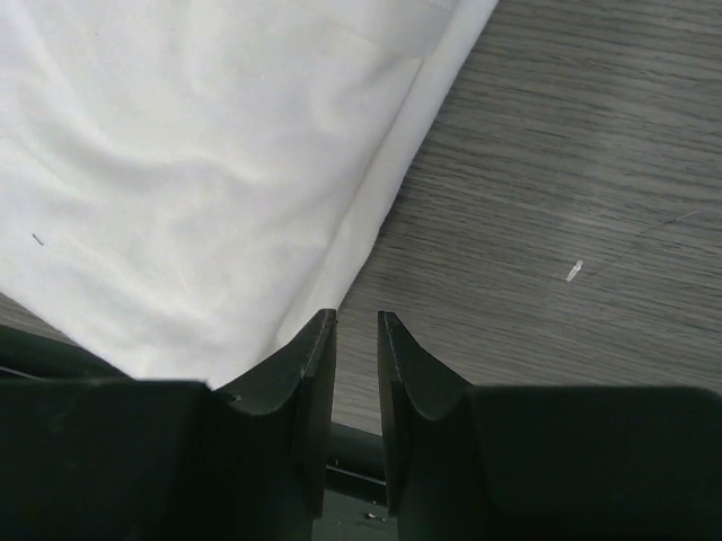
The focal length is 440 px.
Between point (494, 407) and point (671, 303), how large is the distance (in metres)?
0.16

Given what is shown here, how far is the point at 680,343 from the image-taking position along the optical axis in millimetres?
161

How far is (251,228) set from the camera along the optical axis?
6.26 inches

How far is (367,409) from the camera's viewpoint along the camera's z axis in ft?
0.65

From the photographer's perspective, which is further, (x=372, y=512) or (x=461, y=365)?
(x=372, y=512)

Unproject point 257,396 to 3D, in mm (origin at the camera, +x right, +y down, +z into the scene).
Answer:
(-18, 22, 76)

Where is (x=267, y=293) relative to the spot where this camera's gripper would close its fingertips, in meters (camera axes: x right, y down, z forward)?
(-0.034, -0.009, 0.020)

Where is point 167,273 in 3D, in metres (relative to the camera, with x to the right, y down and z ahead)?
(-0.076, 0.001, 0.171)

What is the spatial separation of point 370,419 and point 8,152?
0.18 metres

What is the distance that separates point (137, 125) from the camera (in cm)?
14.9

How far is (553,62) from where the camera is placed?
140mm

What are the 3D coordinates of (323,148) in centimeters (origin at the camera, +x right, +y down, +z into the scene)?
(-1.3, -4.0, 14.6)

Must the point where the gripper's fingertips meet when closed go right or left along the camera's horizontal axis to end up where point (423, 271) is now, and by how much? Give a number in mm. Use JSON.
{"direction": "right", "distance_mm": 26}

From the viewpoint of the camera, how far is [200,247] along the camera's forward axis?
0.16 m

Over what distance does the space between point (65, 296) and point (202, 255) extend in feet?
0.23

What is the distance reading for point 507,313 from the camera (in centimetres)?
17.0

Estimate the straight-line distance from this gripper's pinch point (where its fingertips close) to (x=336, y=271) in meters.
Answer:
0.02

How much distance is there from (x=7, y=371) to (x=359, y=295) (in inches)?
8.07

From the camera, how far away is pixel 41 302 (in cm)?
18.8

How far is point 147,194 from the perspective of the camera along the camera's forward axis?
16.0 cm

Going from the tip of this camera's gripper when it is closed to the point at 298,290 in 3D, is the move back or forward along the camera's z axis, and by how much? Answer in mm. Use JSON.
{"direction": "forward", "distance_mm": 20}

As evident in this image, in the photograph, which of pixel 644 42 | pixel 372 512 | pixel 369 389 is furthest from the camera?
pixel 372 512

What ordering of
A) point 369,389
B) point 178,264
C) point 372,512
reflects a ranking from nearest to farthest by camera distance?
1. point 178,264
2. point 369,389
3. point 372,512

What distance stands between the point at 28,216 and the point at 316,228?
116mm

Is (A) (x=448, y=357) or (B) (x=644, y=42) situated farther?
(A) (x=448, y=357)

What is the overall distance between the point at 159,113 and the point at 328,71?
0.06 meters
